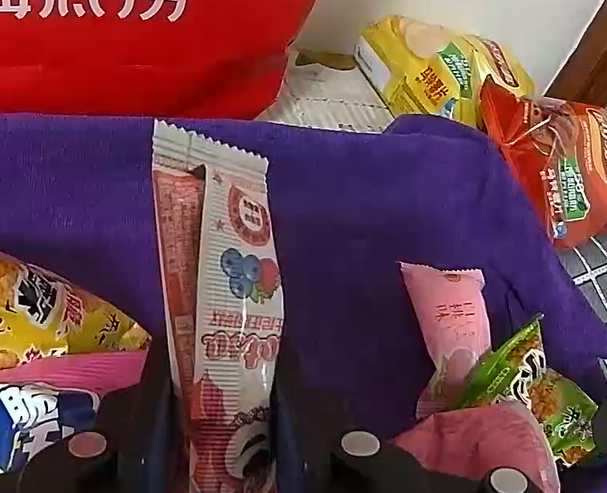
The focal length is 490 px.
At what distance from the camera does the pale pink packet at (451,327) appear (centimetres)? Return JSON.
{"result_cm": 20.5}
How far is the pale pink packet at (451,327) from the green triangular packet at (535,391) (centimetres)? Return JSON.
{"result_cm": 4.7}
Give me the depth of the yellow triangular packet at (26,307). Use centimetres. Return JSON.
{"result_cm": 11.3}
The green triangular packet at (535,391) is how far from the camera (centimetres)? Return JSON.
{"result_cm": 18.1}
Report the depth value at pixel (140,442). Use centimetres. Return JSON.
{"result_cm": 7.5}
